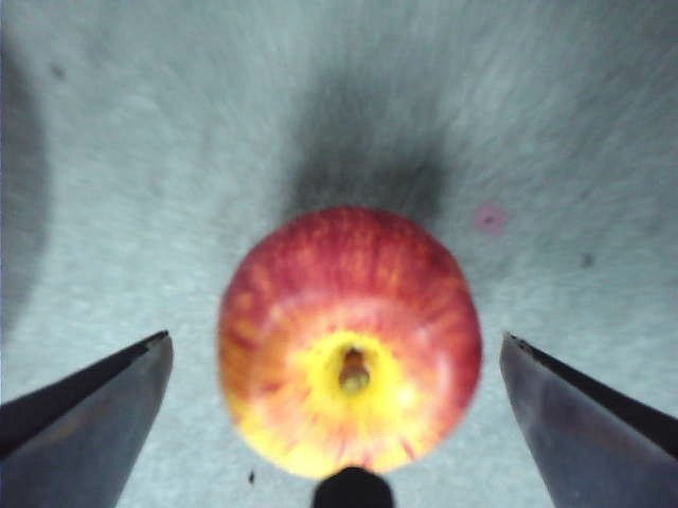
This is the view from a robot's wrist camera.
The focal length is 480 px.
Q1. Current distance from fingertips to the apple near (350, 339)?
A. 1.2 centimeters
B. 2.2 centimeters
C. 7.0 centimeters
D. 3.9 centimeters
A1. B.

